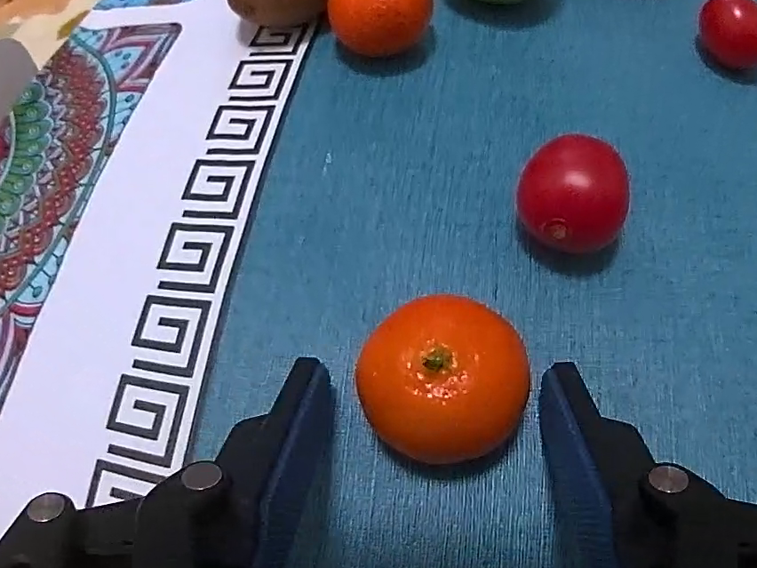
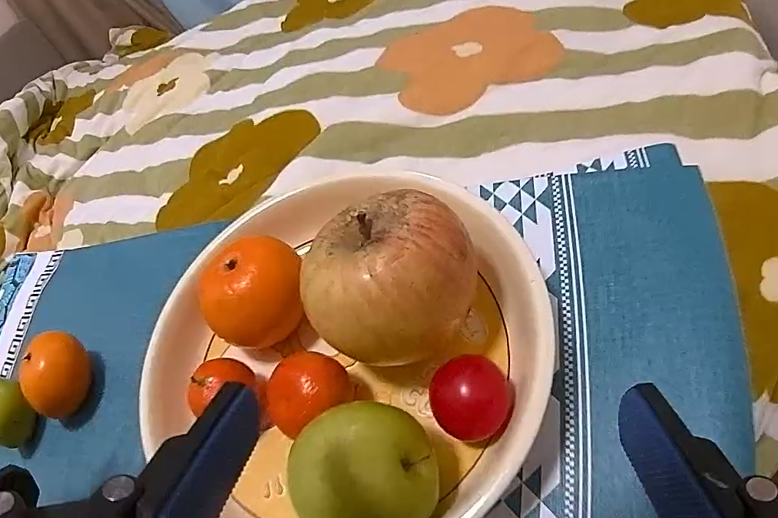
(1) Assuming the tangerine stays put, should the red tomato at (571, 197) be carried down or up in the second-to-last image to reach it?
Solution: down
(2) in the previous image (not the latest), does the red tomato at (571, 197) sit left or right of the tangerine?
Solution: right
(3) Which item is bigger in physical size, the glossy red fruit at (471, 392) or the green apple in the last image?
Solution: green apple
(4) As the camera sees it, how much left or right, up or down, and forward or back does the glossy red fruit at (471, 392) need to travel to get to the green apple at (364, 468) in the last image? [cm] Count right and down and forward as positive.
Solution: [-3.5, 1.8, -2.7]
